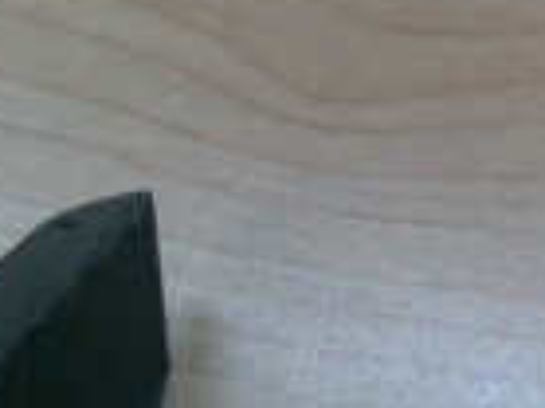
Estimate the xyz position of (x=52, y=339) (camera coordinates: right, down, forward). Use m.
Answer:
(-0.017, 0.011, 0.072)

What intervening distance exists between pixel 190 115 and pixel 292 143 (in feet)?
0.051

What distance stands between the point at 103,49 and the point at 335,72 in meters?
0.035

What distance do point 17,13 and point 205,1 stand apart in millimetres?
28

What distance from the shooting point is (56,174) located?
122 millimetres

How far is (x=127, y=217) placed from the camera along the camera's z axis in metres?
0.086

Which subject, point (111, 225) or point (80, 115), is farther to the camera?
point (80, 115)

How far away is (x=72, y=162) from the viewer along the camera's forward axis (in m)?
0.123

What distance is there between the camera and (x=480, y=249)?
10.7cm

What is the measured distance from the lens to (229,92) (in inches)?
4.90

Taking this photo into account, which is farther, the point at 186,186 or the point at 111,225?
the point at 186,186

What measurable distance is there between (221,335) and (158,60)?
0.144ft

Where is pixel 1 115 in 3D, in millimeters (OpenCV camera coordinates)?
(-37, -13, 129)

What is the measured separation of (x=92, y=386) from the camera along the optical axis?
78mm

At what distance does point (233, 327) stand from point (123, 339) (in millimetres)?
26

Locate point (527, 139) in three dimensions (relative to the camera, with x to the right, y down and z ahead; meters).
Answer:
(0.035, -0.009, 0.113)

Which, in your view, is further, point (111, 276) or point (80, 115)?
point (80, 115)

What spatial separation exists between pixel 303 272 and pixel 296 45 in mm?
36

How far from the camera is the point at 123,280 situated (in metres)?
0.083

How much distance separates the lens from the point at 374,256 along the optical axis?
109mm

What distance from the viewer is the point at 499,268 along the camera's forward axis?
105 millimetres
